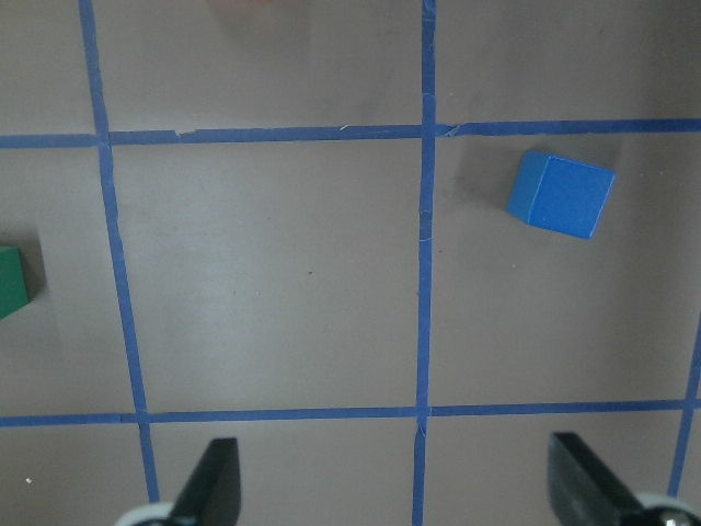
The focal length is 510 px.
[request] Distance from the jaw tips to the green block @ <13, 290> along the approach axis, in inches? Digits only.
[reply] 9.4
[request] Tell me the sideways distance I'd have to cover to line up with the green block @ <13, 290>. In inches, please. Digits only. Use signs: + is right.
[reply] -10.9
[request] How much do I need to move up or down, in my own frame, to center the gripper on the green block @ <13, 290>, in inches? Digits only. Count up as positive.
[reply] 0.4
